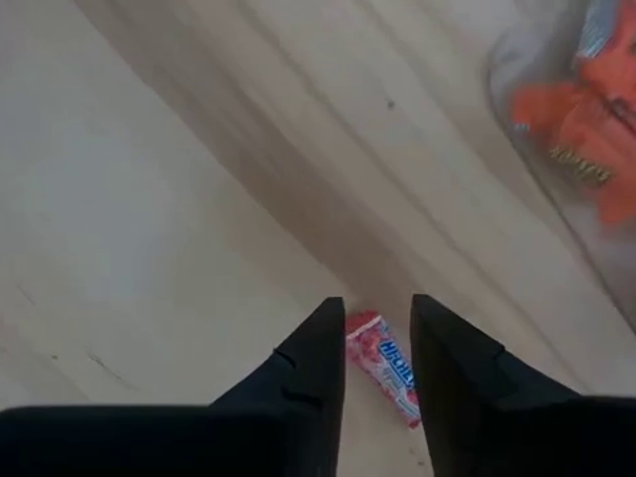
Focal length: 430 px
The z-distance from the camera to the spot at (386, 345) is 191 mm.
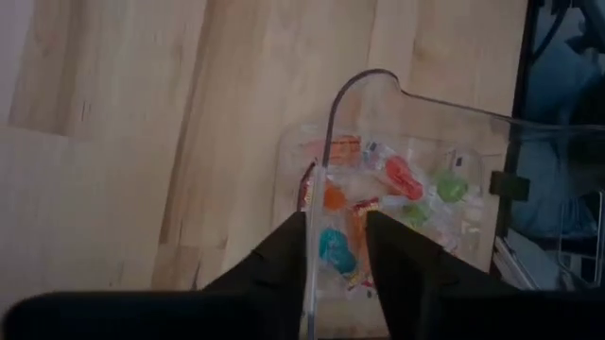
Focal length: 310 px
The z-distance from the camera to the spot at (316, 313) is 254 mm.
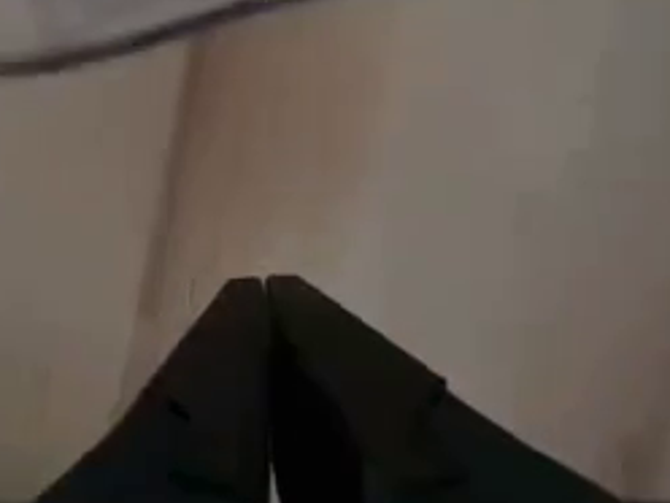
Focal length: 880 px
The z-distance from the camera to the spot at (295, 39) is 202 mm.
